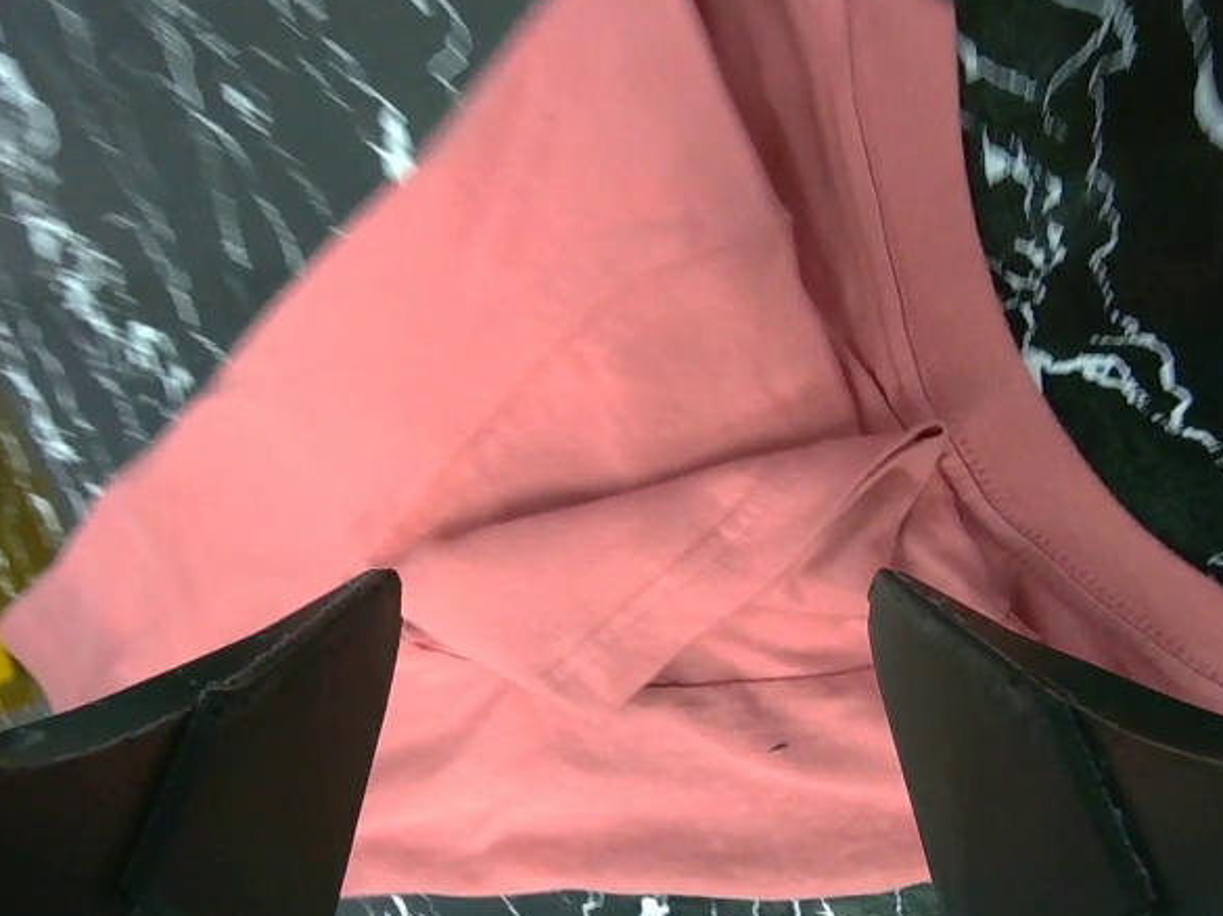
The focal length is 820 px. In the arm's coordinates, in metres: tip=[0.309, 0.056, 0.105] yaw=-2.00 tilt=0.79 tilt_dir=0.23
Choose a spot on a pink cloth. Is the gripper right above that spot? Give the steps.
Pink cloth: pixel (659, 367)
Going straight down, the gripper lands at: (789, 494)
Error right in the image ≈ -0.047 m
Error up in the image ≈ 0.028 m
Image right, in the arm's axes = (cos(yaw), sin(yaw)) = (cos(-2.00), sin(-2.00)) = (-0.416, -0.909)
Image up, in the arm's axes = (-sin(yaw), cos(yaw)) = (0.909, -0.416)
Move = error right × image right + error up × image up = -0.047 × (-0.416, -0.909) + 0.028 × (0.909, -0.416) = (0.045, 0.031) m
Target = tip + move = (0.309, 0.056) + (0.045, 0.031) = (0.354, 0.087) m
Distance to move = √(0.045² + 0.031²) = 0.055 m
Lined up (within 0.02 m)? 0.055 ≥ 0.02, so no
